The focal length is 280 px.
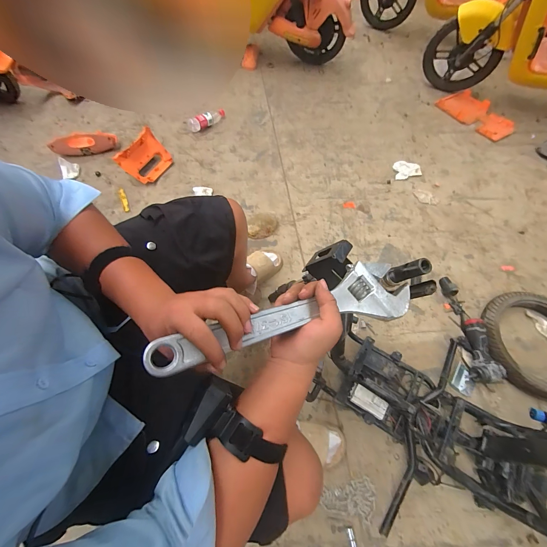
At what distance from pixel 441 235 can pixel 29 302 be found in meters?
1.34

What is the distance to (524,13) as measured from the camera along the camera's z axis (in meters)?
1.28

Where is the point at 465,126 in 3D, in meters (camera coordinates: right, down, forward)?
(1.091, -0.836, 1.566)

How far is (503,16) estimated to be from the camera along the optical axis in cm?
133.5

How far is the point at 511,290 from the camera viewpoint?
1.05 meters

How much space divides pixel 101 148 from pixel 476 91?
2.17 metres

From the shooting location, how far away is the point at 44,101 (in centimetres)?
146.3

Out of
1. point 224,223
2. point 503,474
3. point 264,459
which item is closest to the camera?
point 264,459

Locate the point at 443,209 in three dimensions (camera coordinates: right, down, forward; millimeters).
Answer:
(773, -289, 1256)

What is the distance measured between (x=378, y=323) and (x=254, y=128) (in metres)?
1.17

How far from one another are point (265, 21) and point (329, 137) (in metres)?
0.81

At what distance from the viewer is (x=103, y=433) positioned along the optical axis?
36.1 centimetres

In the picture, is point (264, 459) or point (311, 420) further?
point (311, 420)

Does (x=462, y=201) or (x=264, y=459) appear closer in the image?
(x=264, y=459)

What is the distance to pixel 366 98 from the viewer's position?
1.67 metres

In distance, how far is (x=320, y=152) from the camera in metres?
1.43

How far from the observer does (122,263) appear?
0.36 meters

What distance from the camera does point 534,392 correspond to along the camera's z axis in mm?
863

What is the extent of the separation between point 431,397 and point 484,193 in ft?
3.36

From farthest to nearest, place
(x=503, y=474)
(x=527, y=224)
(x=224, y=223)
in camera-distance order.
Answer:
(x=527, y=224) > (x=503, y=474) > (x=224, y=223)

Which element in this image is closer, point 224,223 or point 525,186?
point 224,223

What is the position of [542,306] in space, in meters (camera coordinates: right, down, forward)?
(0.983, 0.122, 1.011)

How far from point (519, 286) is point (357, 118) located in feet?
3.75
